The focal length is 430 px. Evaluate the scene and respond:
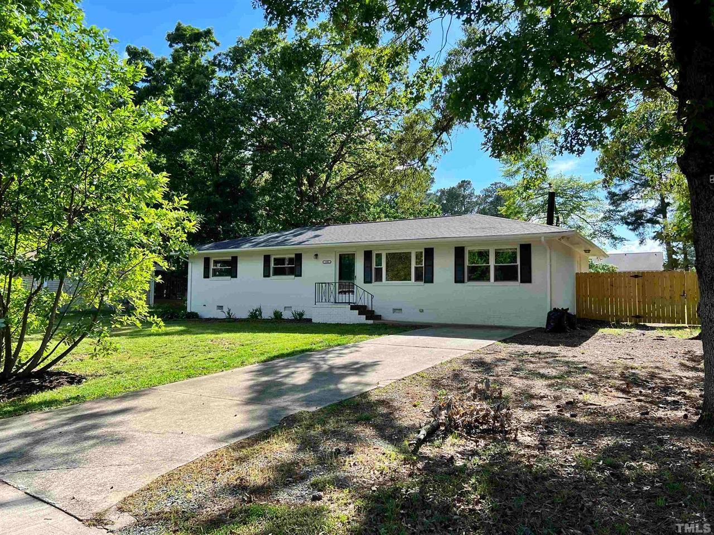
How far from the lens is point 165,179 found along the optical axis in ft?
21.7

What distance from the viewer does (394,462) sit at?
325 centimetres

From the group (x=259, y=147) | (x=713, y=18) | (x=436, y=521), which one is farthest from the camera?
(x=259, y=147)

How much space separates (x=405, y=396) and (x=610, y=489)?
2684 millimetres

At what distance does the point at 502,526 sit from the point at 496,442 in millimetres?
1290

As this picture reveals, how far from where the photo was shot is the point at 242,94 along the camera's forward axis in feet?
82.6

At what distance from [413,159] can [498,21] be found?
615cm

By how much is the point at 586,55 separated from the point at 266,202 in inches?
949

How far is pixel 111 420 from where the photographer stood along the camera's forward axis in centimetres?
450

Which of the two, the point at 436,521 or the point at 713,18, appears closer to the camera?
the point at 436,521

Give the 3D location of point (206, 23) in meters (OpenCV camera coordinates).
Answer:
(-9.56, -15.46, 27.42)

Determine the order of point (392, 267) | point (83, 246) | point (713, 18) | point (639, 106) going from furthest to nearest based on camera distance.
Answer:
point (392, 267) → point (639, 106) → point (83, 246) → point (713, 18)

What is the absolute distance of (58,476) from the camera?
320 centimetres

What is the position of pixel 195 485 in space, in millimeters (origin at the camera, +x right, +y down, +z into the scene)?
(-1116, 1509, 2992)

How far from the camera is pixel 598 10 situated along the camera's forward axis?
6719mm

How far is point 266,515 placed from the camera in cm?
255

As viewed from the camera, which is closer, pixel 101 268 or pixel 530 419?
pixel 530 419

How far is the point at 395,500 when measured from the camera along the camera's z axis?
8.73 feet

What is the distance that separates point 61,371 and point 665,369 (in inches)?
371

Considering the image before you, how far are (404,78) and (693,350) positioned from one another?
844 cm

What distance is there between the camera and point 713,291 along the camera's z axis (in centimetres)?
367

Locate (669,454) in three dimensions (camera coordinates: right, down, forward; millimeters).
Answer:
(2257, 1351, 3125)

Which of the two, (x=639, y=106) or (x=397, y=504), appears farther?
(x=639, y=106)
